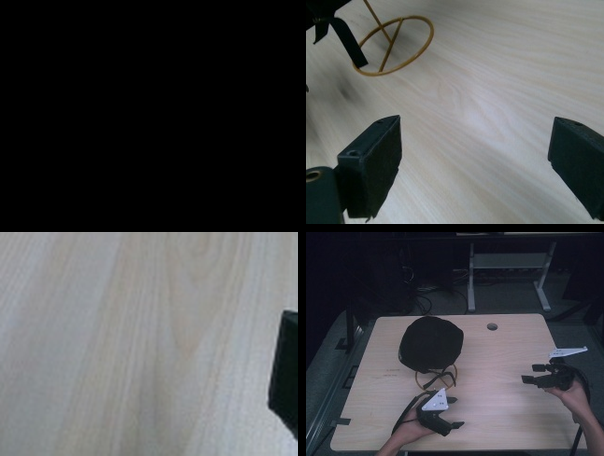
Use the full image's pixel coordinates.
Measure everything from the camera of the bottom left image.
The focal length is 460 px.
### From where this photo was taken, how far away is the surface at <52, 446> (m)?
The camera is 0.155m from the surface at <52, 446>.

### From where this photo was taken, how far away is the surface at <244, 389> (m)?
The camera is 0.176m from the surface at <244, 389>.

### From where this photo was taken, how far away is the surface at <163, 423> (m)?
The camera is 0.165m from the surface at <163, 423>.

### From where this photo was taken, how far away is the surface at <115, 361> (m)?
The camera is 0.175m from the surface at <115, 361>.

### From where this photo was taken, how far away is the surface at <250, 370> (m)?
The camera is 0.181m from the surface at <250, 370>.

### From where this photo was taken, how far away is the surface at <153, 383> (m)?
The camera is 0.173m from the surface at <153, 383>.

